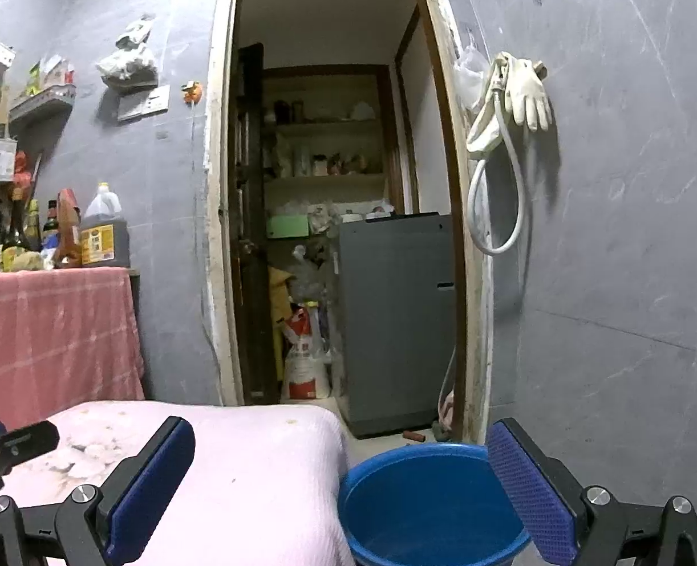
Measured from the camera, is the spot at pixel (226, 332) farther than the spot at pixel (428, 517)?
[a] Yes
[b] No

a

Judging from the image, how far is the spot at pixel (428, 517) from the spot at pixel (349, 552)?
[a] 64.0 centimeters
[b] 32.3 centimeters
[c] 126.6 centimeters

b

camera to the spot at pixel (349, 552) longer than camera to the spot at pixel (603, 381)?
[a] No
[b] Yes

a

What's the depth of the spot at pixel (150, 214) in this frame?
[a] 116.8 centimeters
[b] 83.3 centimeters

b

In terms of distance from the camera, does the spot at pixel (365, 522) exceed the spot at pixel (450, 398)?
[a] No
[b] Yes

a

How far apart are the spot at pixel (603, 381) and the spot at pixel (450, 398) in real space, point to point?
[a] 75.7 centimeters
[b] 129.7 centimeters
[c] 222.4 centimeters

a

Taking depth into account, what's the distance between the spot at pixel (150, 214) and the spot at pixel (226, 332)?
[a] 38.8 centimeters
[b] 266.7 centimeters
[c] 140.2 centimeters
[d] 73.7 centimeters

a

